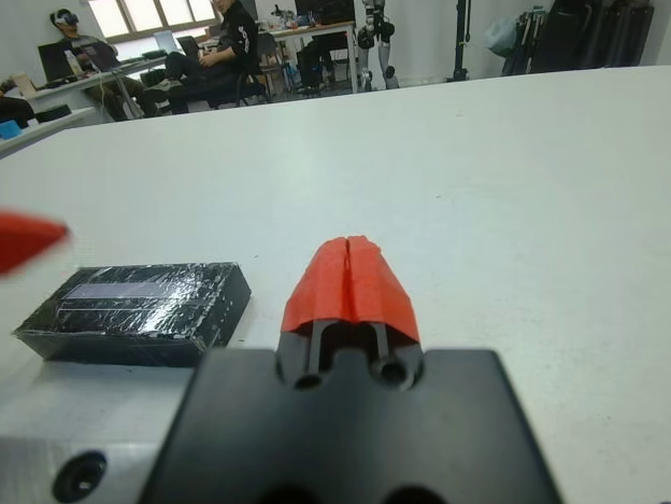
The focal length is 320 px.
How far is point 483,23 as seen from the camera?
2596 millimetres

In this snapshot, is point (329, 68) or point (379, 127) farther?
point (329, 68)

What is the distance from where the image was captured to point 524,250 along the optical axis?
0.629ft

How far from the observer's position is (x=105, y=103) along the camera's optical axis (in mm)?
2623

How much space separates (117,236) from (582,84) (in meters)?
0.626

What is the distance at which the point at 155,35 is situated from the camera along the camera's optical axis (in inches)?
136.63

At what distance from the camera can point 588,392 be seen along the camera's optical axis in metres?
0.118

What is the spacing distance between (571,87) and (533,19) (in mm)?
2370

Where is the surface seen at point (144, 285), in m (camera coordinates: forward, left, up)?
(0.186, 0.109, -0.020)

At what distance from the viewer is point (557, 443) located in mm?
106

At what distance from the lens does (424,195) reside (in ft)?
0.874

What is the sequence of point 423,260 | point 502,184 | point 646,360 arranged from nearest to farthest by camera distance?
point 646,360 < point 423,260 < point 502,184

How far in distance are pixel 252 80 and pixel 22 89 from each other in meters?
1.432

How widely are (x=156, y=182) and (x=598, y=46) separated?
2.568 meters

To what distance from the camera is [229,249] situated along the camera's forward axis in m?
0.244

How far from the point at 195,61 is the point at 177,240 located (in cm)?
278.8

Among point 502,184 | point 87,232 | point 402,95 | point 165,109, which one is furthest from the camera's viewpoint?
point 165,109

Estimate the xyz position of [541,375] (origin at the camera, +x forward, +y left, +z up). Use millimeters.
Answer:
(127, -86, -51)

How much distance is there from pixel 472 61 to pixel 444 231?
3144mm

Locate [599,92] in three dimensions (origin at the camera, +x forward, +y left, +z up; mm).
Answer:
(428, -355, 215)

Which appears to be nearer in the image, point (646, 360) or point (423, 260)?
point (646, 360)

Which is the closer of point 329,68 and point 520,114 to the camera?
point 520,114

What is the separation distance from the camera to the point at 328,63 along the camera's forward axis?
340.6 centimetres
